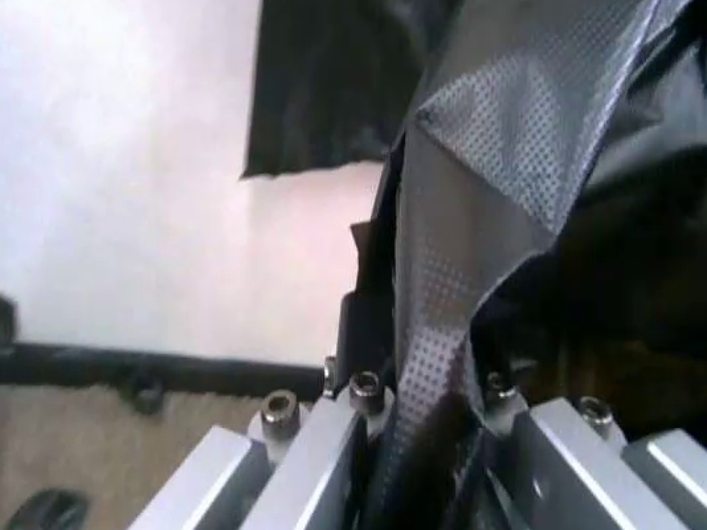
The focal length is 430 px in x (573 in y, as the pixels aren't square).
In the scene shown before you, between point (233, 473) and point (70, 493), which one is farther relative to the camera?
point (70, 493)

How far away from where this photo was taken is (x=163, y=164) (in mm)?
364

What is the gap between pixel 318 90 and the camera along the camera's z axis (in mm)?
290

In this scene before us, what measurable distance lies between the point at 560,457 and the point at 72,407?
0.545 meters

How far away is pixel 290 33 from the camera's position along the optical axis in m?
0.265

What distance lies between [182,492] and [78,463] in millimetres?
479

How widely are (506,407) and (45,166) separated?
39.5cm

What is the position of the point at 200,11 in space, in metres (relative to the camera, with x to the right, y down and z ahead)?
(-0.105, -0.131, 0.301)

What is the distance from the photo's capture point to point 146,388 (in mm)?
503

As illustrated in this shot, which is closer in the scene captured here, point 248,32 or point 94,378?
point 248,32

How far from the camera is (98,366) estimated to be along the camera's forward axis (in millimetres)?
488

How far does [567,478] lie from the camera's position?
2.77 inches

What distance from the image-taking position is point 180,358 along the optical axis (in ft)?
1.654

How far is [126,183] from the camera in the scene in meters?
0.371

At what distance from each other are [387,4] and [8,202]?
338mm

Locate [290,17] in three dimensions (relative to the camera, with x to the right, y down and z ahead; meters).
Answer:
(-0.037, -0.111, 0.260)

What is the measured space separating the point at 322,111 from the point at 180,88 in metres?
0.114

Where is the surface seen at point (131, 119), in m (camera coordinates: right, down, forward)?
(-0.172, -0.085, 0.340)

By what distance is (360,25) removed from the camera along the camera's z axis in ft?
0.905

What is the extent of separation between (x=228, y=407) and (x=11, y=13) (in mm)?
359

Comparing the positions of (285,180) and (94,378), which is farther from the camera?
(94,378)

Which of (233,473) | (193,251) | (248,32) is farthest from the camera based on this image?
(193,251)

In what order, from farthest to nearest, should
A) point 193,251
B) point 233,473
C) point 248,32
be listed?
point 193,251, point 248,32, point 233,473
